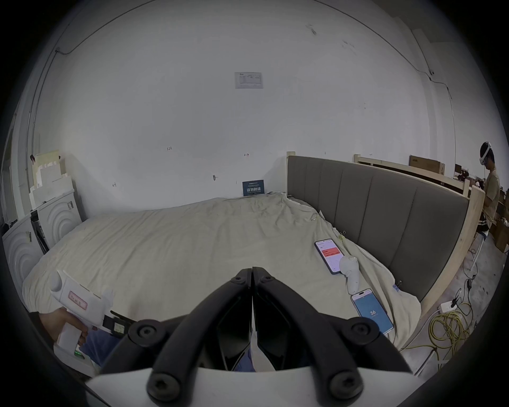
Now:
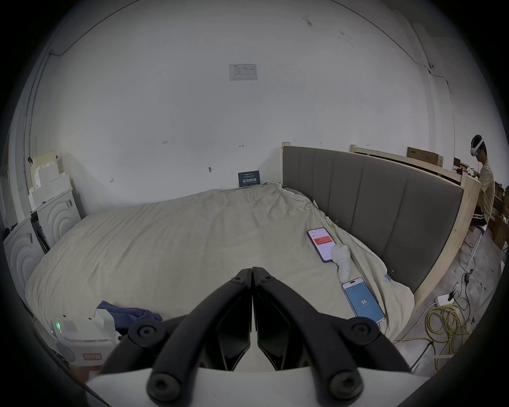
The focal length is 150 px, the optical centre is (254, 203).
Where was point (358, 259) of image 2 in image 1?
[366, 270]
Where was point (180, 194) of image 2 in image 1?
[183, 201]
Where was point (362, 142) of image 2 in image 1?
[365, 151]
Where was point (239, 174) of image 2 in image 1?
[244, 183]
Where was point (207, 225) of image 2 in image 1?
[212, 235]
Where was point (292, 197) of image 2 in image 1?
[298, 208]
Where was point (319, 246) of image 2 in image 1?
[327, 257]
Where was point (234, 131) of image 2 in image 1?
[240, 139]
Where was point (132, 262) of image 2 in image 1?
[134, 270]
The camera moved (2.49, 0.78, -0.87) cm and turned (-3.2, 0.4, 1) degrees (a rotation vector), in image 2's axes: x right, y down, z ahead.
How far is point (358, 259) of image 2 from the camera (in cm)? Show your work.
In image 1: (366, 270)
Lens distortion: too large to triangulate
Estimated depth ≈ 36.5 cm
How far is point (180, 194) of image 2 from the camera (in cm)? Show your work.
In image 1: (183, 201)
Lens distortion: too large to triangulate
Estimated depth ≈ 117.3 cm
